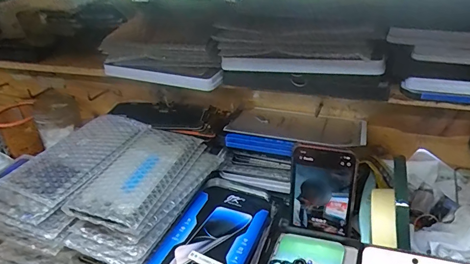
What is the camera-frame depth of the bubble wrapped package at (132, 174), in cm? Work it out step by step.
Edges: (94, 222), (189, 136)
True size across the view ≈ 15.3 cm
Size in the image = √((189 − 94)² + (222 − 136)²) = 128 px
Focal length ≈ 360 px
Depth = focal length × true size ÷ size in the image = 360 × 15.3 ÷ 128 = 43.0 cm
